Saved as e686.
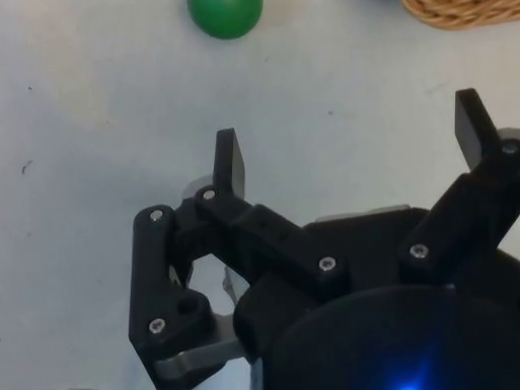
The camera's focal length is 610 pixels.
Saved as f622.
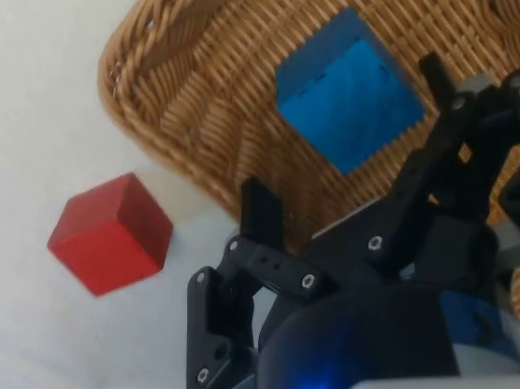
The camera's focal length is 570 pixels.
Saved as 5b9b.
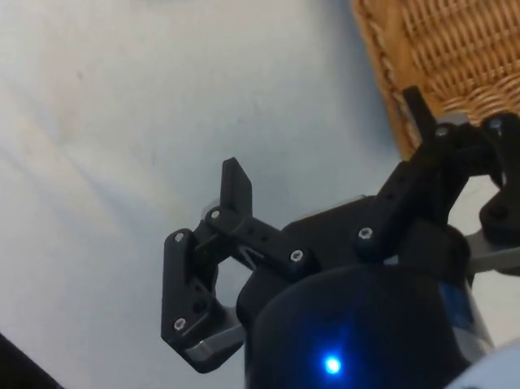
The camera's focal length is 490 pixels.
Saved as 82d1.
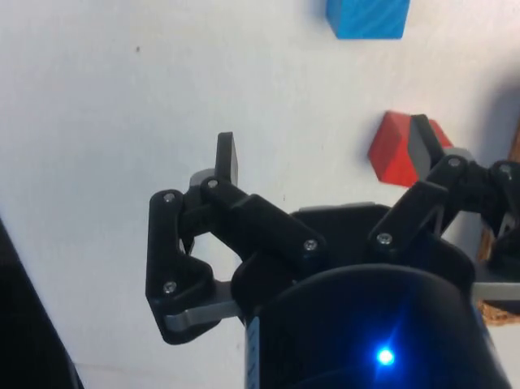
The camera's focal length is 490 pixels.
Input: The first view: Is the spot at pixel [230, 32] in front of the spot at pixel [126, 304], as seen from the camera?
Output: Yes
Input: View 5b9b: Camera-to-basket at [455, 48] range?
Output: 13.0 in
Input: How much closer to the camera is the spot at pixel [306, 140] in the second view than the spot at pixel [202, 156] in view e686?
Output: 4.7 in
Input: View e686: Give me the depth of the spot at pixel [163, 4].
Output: 15.0 in
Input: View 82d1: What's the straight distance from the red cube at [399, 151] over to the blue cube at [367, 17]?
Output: 4.8 in
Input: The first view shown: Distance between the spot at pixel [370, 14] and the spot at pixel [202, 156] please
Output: 6.0 in
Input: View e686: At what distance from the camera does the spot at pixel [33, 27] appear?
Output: 15.3 in
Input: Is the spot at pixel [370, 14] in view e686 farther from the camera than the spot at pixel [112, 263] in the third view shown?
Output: No
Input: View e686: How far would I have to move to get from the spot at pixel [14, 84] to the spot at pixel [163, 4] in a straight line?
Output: 4.6 in
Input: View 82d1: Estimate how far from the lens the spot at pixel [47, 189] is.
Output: 19.1 in
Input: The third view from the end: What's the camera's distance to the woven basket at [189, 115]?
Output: 11.6 in
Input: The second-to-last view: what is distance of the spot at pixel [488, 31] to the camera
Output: 12.6 in
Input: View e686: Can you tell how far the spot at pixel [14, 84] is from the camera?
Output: 16.3 in
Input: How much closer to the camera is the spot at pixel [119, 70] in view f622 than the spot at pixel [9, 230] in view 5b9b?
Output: 8.5 in
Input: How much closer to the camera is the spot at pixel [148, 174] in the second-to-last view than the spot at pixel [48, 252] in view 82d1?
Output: 4.5 in
